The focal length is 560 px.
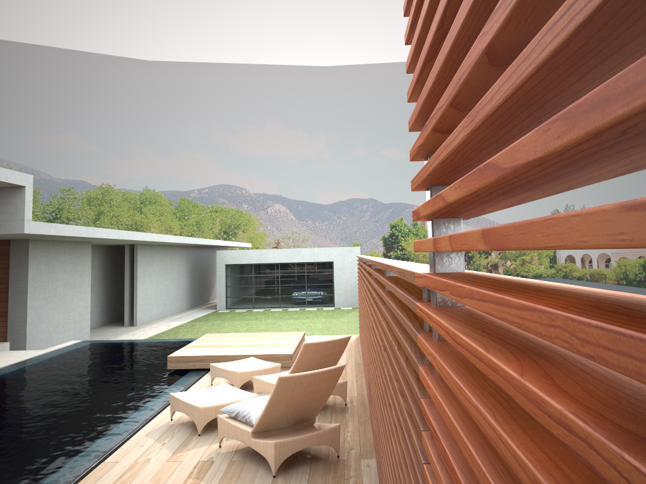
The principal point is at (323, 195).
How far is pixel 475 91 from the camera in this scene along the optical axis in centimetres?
90

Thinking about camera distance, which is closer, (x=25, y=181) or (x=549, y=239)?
(x=549, y=239)

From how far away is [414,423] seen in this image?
1.86 m

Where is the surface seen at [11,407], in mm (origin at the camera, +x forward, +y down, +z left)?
(6954, 2649, 3891)

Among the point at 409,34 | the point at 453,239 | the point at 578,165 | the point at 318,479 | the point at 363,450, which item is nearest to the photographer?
the point at 578,165

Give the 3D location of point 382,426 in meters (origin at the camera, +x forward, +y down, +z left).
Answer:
(3.56, 1.48, -0.38)

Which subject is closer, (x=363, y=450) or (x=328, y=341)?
(x=363, y=450)

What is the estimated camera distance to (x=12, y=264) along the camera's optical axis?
13521 millimetres

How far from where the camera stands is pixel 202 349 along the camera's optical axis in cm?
944

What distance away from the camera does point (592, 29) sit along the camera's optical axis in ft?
1.43

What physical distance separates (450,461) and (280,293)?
25.6 metres

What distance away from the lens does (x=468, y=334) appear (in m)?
0.94

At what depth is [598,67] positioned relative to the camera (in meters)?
0.53

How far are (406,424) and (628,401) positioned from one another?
155cm

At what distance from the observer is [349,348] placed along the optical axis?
414 inches

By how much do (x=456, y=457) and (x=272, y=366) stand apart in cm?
687

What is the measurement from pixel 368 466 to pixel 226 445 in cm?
143

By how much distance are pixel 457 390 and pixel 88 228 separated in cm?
1379

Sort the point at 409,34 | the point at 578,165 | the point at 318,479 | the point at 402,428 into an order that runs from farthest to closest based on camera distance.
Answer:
the point at 318,479 → the point at 402,428 → the point at 409,34 → the point at 578,165

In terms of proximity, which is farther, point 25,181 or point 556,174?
point 25,181

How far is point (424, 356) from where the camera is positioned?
1.67m

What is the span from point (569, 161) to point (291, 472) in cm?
472

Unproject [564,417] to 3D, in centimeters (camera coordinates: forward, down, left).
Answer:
(49, 19, -21)
